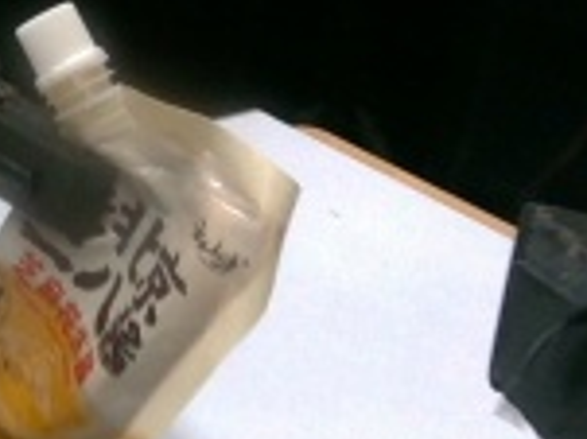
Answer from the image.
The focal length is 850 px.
- Who's closer to the camera, the pouch @ column 118, row 308 or the spot at column 258, row 64?
- The pouch @ column 118, row 308
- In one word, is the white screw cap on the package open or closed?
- Closed
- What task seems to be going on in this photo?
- A gripper seems to be picking up or moving a spouted pouch with Chinese writing on it.
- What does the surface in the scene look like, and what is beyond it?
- It is a flat white surface with an orange-brown edge, against a very dark background.
